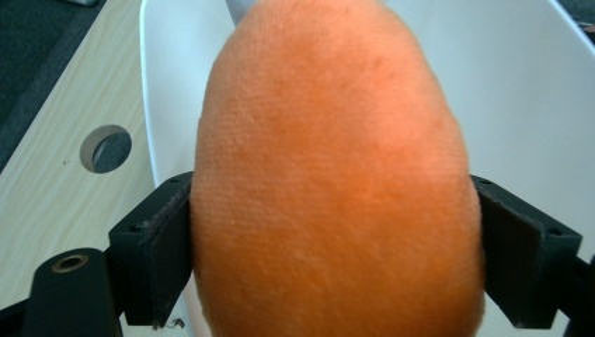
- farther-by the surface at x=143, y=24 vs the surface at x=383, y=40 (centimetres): 7.2
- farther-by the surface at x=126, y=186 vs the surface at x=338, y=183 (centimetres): 21.3
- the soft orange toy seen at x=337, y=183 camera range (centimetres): 6.1
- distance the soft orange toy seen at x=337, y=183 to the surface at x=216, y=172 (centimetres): 2.8
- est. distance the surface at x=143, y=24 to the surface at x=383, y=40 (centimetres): 12.2
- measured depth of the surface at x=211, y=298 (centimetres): 7.0
